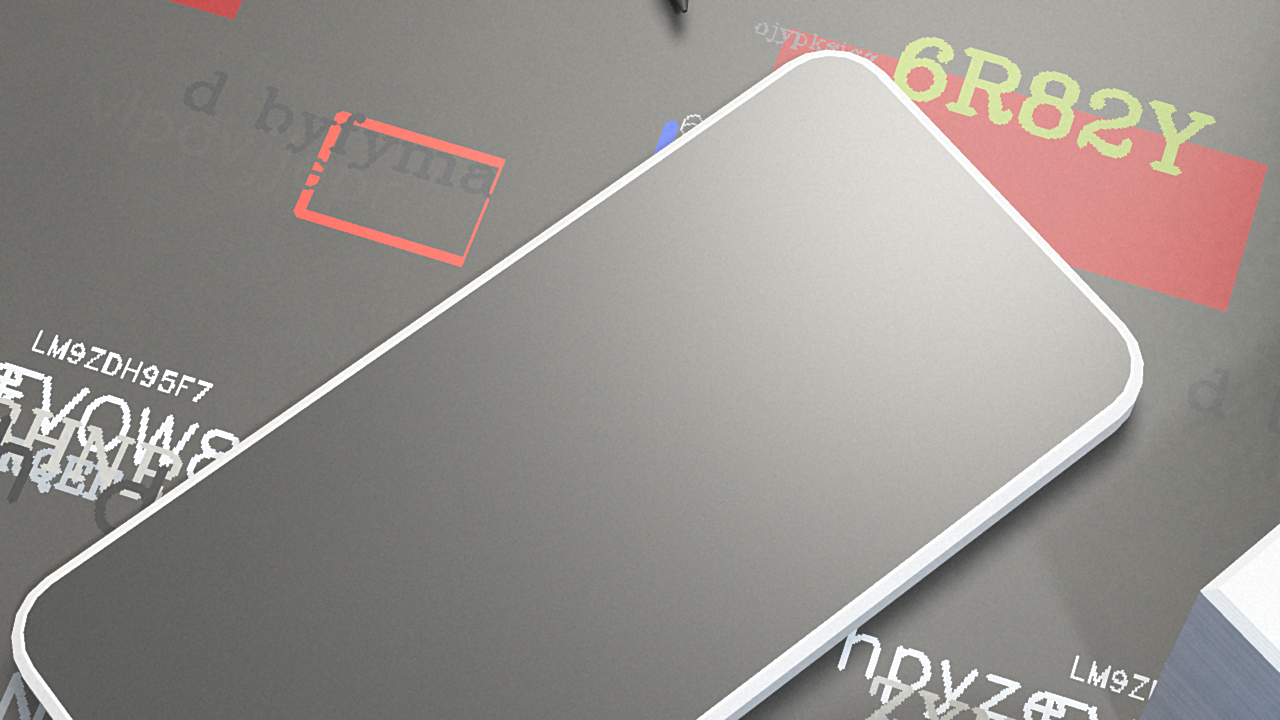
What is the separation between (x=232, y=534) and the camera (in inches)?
16.48

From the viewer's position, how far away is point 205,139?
17.93 inches

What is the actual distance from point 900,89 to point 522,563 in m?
0.097

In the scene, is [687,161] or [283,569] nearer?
[283,569]

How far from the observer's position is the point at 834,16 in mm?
464

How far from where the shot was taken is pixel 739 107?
0.447 meters

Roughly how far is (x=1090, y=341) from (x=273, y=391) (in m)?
0.122

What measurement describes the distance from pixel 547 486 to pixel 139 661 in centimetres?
6.3

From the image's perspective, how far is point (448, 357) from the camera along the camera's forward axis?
43.0cm

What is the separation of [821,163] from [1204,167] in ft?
0.198

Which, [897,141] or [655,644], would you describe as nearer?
[655,644]

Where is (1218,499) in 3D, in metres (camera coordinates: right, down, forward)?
(0.085, 0.020, 0.428)

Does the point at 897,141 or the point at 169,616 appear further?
the point at 897,141

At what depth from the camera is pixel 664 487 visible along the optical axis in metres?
0.421

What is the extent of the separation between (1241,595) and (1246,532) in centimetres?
7.2

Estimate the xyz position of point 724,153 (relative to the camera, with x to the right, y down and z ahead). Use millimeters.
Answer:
(13, -31, 444)

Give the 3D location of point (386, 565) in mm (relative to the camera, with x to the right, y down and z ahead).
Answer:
(-36, 29, 416)

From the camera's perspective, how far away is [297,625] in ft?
1.354

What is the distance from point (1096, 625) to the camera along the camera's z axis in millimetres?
420

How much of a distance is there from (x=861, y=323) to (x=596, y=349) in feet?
0.129

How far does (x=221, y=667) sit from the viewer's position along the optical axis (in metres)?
0.410
